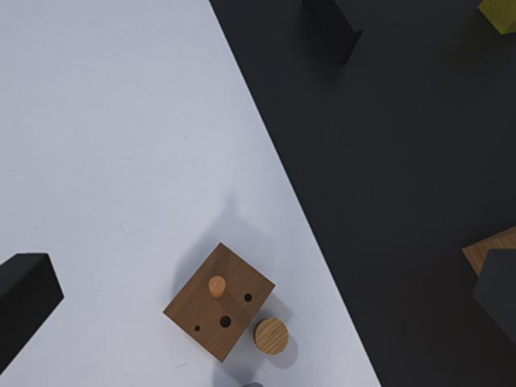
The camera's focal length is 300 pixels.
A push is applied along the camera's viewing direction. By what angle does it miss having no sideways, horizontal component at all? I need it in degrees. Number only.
24
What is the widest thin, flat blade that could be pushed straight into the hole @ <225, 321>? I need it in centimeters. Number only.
1.4
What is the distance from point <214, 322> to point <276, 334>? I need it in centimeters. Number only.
8.8
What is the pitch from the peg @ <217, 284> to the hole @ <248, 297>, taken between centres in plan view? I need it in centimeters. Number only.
4.2
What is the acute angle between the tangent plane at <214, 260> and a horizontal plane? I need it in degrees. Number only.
0
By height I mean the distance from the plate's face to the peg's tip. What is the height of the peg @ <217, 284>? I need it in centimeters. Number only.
5.8
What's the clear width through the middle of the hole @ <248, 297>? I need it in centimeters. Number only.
1.1
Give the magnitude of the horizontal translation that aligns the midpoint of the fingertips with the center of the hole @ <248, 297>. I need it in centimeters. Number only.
3.5
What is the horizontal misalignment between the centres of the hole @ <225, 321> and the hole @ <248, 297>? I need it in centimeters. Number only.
4.1
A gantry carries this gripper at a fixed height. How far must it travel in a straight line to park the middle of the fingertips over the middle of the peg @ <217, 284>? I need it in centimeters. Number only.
3.1
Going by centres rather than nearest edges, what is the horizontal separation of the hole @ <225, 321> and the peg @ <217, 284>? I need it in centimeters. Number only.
4.1
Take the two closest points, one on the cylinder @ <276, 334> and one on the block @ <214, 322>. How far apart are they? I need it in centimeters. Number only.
1.3
